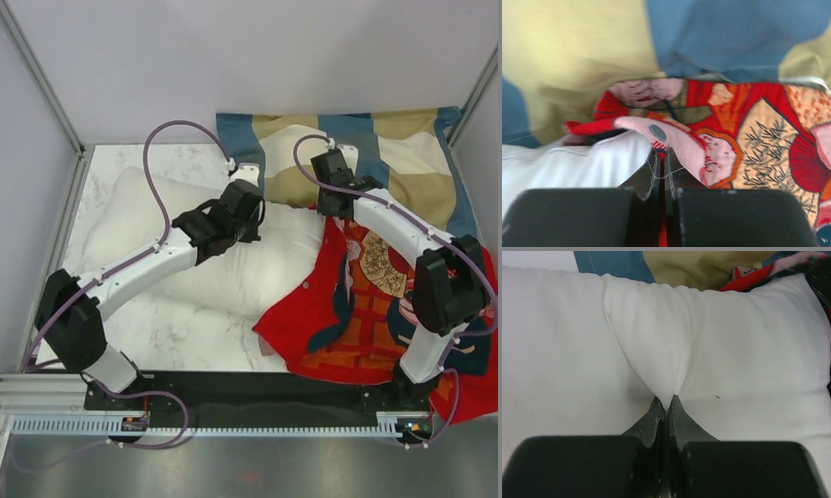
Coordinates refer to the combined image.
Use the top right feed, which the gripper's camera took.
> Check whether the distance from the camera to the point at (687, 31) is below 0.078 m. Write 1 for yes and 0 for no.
0
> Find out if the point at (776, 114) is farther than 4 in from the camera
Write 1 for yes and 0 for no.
1
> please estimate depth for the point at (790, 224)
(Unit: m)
Approximately 0.030 m.
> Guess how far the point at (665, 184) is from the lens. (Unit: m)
Approximately 0.083 m.
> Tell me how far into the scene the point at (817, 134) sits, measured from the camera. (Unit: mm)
Approximately 243 mm.
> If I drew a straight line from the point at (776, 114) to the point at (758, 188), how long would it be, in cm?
Approximately 10.0 cm.
